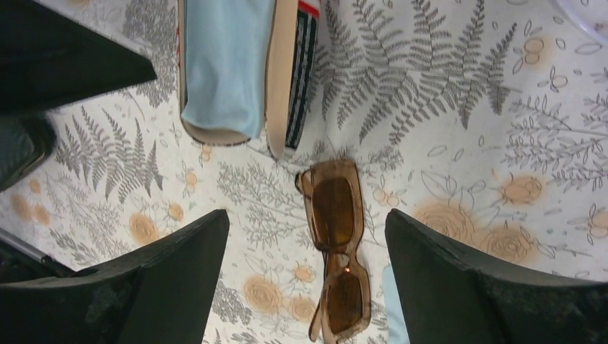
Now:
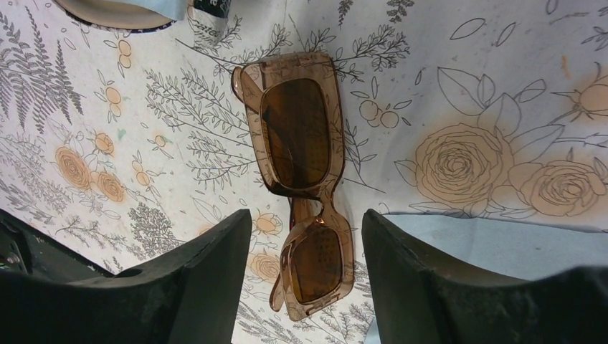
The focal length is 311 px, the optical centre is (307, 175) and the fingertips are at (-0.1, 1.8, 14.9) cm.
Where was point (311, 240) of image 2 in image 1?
[340, 287]
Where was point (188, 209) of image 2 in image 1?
[239, 262]
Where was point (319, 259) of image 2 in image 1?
[344, 302]
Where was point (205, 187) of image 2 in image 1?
[256, 246]
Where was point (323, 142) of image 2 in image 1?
[348, 215]
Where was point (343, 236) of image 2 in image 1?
[363, 282]
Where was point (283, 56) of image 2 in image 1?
[325, 164]
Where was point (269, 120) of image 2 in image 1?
[315, 201]
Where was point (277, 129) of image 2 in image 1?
[319, 207]
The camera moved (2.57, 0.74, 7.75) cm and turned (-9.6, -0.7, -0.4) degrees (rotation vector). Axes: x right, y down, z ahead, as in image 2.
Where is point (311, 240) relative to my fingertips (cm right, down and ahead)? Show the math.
Match in image 1: (340, 287)
Lens distortion: small
Without the rotation = (340, 287) rotated by (9.6, 0.7, 0.4) degrees = (342, 231)
Shift in x = 342 - 311 = 31 px
Pixels from centre = 342 - 307 = 35 px
Depth = (focal length * move right - pixels from centre * move ahead) / shift = (311 * 2.57 - 35 * 7.75) / 31 = (799.27 - 271.25) / 31 = 528.02 / 31 = 17.0 cm
Right of the camera = (x - centre x) * depth / focal length = (311 - 307) * 17.0 / 311 = 0.2 cm
Down from the camera = (y - centre y) * depth / focal length = (240 - 175) * 17.0 / 311 = 3.6 cm
From the fingertips = (right, down, depth) - fingertips = (0.2, 3.6, 17.0) - (-0.1, 1.8, 14.9) = (0.3, 1.8, 2.1) cm
If I closed now, would that point be between the fingertips? no
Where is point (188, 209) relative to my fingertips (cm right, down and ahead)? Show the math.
Match in image 1: (239, 262)
Lens distortion: small
Without the rotation = (239, 262) rotated by (9.6, 0.7, 0.4) degrees = (245, 207)
Shift in x = 245 - 188 = 57 px
Pixels from centre = 245 - 307 = -62 px
Depth = (focal length * move right - pixels from centre * move ahead) / shift = (311 * 2.57 - (-62) * 7.75) / 57 = (799.27 - (-480.5)) / 57 = 1279.77 / 57 = 22.5 cm
Right of the camera = (x - centre x) * depth / focal length = (188 - 307) * 22.5 / 311 = -8.6 cm
Down from the camera = (y - centre y) * depth / focal length = (209 - 175) * 22.5 / 311 = 2.5 cm
From the fingertips = (right, down, depth) - fingertips = (-8.6, 2.5, 22.5) - (-0.1, 1.8, 14.9) = (-8.5, 0.7, 7.6) cm
If I closed now, would that point be between the fingertips? no
